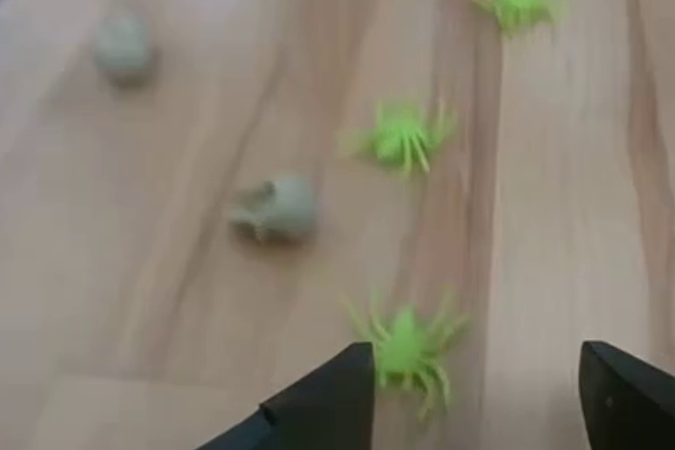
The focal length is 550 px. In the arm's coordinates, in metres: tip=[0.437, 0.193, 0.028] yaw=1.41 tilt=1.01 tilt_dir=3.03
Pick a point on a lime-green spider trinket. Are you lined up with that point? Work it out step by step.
Lime-green spider trinket: at (408, 344)
Where the gripper would land if lowered straight down: (473, 385)
Offset right in the picture ≈ -0.015 m
Offset up in the picture ≈ 0.010 m
Picture right, in the arm's axes = (cos(yaw), sin(yaw)) = (cos(1.41), sin(1.41)) = (0.160, 0.987)
Picture up, in the arm's axes = (-sin(yaw), cos(yaw)) = (-0.987, 0.160)
Move = offset right * picture right + offset up * picture up = -0.015 * (0.160, 0.987) + 0.010 * (-0.987, 0.160) = (-0.012, -0.013) m
Target = tip + move = (0.437, 0.193) + (-0.012, -0.013) = (0.425, 0.180) m
Length of the move = sqrt((-0.012)^2 + (-0.013)^2) = 0.018 m
Lined up (within 0.02 m)? 0.018 < 0.02, so yes
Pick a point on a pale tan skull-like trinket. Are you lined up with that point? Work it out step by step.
Pale tan skull-like trinket: at (278, 208)
Where the gripper would land if lowered straight down: (473, 385)
Offset right in the picture ≈ -0.044 m
Offset up in the picture ≈ 0.038 m
Picture right, in the arm's axes = (cos(yaw), sin(yaw)) = (cos(1.41), sin(1.41)) = (0.160, 0.987)
Picture up, in the arm's axes = (-sin(yaw), cos(yaw)) = (-0.987, 0.160)
Move = offset right * picture right + offset up * picture up = -0.044 * (0.160, 0.987) + 0.038 * (-0.987, 0.160) = (-0.045, -0.037) m
Target = tip + move = (0.437, 0.193) + (-0.045, -0.037) = (0.392, 0.156) m
Length of the move = sqrt((-0.045)^2 + (-0.037)^2) = 0.058 m
Lined up (within 0.02 m)? 0.058 >= 0.02, so no
